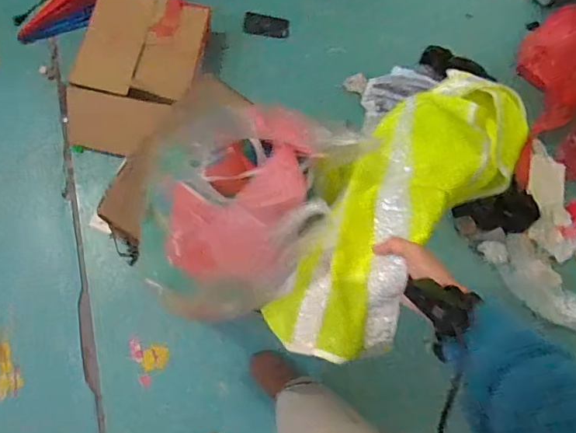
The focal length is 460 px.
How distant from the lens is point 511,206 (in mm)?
1399

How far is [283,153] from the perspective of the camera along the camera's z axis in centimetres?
74.0

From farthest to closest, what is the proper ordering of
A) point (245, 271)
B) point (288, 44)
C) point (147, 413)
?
point (288, 44) → point (147, 413) → point (245, 271)

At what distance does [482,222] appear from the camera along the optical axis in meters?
1.390

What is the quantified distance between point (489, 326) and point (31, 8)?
5.559 feet

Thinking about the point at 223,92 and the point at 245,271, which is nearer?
the point at 245,271

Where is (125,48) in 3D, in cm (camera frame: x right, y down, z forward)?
(-46.5, -47.9, 125.4)

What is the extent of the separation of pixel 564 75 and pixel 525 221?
0.446 meters

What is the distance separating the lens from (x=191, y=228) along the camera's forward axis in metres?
0.651

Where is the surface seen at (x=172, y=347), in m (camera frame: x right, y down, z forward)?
(-0.324, 0.361, 1.273)

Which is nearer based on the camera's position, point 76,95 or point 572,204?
point 76,95

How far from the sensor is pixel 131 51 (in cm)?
126.5

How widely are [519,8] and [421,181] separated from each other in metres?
1.286

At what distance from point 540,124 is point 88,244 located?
1402 mm

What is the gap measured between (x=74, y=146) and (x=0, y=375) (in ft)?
2.121

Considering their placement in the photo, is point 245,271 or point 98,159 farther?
point 98,159

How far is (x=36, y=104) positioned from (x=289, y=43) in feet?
2.847

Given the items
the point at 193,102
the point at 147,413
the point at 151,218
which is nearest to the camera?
the point at 151,218

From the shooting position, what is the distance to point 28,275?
1.333 m

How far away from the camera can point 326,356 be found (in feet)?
1.818

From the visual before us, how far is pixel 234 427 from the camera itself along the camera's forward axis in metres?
1.230

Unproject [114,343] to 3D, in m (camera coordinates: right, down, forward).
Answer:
(-0.473, 0.344, 1.226)

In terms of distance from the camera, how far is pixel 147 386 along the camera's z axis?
1229mm
